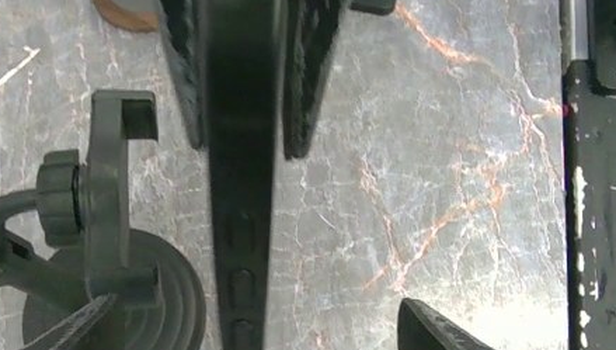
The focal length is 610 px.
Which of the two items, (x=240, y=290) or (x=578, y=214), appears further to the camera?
(x=578, y=214)

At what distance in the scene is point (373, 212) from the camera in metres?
0.39

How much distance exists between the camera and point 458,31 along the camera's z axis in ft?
1.43

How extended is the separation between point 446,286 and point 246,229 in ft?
1.02

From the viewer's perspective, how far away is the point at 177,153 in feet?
1.34

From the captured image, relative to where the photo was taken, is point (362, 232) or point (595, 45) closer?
point (362, 232)

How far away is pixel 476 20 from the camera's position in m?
0.44

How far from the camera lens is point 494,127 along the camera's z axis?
0.41 m

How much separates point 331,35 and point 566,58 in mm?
382

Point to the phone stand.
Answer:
(117, 222)

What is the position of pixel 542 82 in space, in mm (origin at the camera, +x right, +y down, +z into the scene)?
(153, -60, 417)

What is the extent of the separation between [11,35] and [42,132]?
90mm

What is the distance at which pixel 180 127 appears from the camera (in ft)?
1.36

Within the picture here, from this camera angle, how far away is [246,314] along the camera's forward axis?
89mm

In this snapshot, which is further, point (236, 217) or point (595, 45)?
point (595, 45)

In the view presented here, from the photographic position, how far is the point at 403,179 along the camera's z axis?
0.39 meters

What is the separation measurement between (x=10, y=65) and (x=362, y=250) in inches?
11.48

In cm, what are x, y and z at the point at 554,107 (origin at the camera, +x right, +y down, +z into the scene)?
(15.9, -4.2, 40.9)
